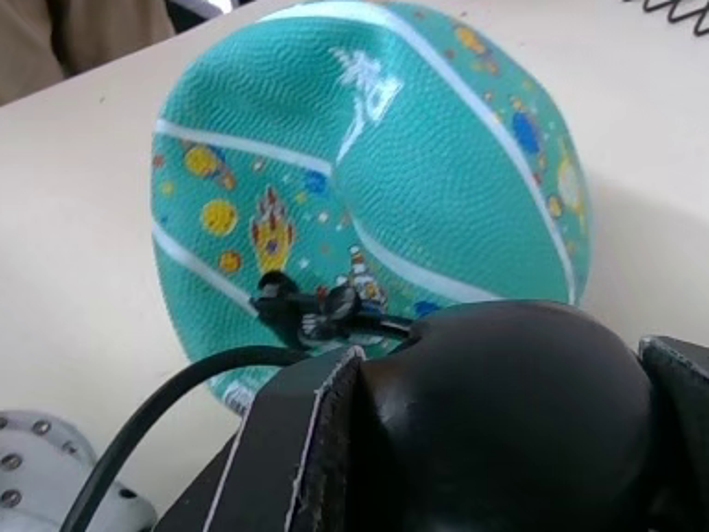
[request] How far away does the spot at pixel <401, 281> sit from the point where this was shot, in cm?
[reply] 24 cm
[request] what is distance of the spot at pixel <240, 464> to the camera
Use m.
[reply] 0.07 m
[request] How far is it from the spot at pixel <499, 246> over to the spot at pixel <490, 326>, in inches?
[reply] 6 in
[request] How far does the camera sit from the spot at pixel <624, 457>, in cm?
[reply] 7 cm
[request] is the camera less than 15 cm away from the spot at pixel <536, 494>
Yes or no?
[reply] yes
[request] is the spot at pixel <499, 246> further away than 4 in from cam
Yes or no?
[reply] yes
